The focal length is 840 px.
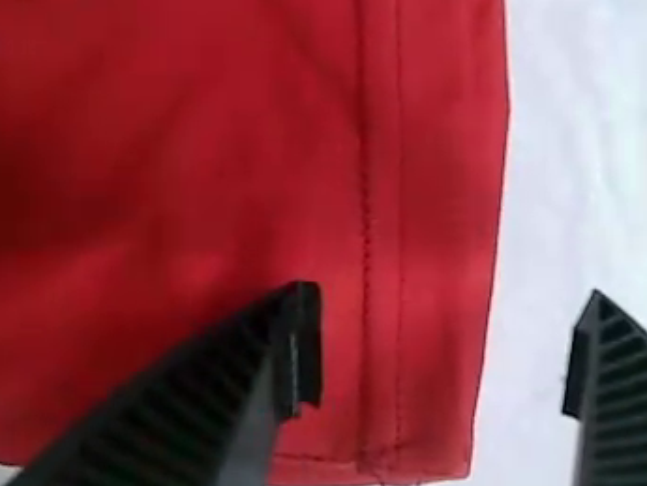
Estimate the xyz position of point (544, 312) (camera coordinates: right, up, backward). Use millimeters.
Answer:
(46, -14, -175)

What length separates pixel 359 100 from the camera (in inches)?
5.30

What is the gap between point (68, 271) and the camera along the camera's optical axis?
0.15 m

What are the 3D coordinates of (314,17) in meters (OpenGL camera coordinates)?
(-0.001, 0.035, -0.130)

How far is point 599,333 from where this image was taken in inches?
4.75

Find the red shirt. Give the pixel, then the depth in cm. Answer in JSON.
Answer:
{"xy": [120, 115], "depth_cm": 13.6}

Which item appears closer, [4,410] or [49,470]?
[49,470]

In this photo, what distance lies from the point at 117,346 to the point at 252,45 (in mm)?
58

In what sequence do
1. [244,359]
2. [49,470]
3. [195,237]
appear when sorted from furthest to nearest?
[195,237], [244,359], [49,470]

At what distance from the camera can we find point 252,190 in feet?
0.47

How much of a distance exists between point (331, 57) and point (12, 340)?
0.242 feet

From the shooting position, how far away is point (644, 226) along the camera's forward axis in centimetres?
16.4

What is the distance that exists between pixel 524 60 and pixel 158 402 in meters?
0.09

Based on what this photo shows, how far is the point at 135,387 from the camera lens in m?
0.11

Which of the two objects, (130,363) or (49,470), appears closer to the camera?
(49,470)

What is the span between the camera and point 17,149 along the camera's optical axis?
0.447ft

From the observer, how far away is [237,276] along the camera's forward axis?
0.15m

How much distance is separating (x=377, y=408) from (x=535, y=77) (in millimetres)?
67
